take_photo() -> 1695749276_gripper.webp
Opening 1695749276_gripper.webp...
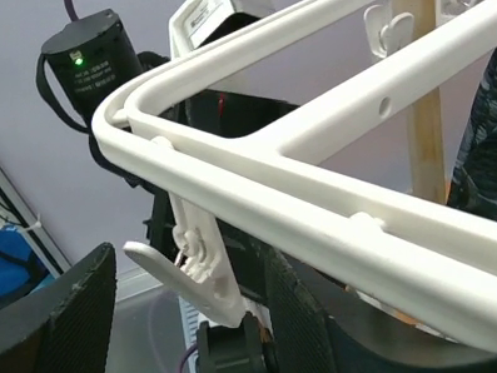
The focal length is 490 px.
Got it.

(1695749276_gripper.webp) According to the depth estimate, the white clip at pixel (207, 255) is 26.2 centimeters from the camera.
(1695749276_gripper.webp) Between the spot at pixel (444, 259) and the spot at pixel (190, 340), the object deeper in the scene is the spot at pixel (190, 340).
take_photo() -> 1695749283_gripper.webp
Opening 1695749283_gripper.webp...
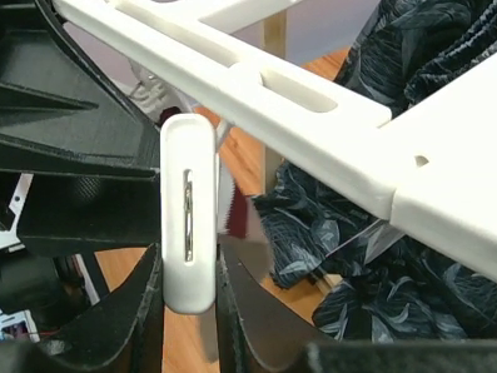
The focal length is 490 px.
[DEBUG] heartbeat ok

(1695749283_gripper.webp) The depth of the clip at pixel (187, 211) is 12.4 centimeters.
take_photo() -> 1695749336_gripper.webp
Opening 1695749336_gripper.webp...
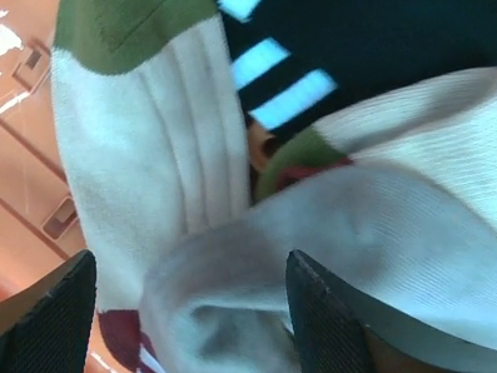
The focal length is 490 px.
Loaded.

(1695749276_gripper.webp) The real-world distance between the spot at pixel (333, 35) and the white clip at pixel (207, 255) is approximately 47.1 centimeters.
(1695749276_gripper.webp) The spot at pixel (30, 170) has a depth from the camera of 66.9 centimeters.
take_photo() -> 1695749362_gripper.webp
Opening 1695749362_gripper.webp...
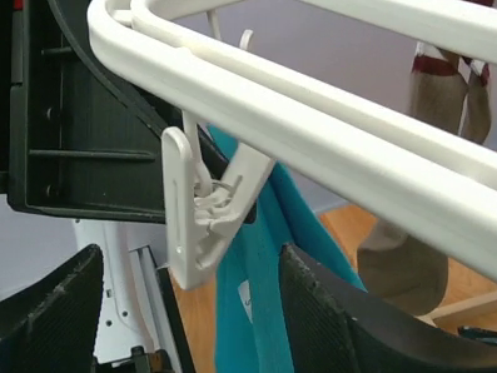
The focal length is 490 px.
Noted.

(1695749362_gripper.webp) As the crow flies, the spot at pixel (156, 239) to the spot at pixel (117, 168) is 64.2 centimeters.
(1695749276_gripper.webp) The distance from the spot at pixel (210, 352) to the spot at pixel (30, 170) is 38.4 centimeters.
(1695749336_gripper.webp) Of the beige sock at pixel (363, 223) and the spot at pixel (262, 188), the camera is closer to the beige sock at pixel (363, 223).
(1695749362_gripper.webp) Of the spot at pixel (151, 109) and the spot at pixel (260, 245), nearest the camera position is the spot at pixel (151, 109).
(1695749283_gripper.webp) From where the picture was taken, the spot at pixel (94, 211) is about 18.9 centimeters away.
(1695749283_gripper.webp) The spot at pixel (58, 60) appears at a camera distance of 17.3 centimeters.
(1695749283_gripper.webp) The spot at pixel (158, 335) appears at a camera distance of 7.9 centimeters.
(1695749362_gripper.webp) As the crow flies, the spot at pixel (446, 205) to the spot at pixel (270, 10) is 60.8 centimeters.
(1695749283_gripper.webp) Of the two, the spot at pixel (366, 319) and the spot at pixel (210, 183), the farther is the spot at pixel (366, 319).
